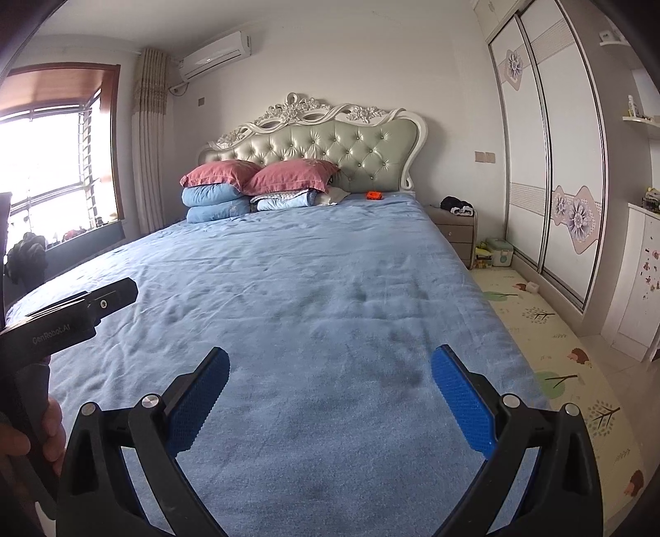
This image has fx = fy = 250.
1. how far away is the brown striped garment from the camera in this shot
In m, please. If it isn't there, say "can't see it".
can't see it
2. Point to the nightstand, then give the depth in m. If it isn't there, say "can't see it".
456,233, 1.64 m
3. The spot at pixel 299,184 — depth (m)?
1.58 m
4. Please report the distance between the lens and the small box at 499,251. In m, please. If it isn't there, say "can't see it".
1.69 m
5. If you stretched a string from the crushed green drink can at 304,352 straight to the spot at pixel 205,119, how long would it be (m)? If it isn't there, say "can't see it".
can't see it
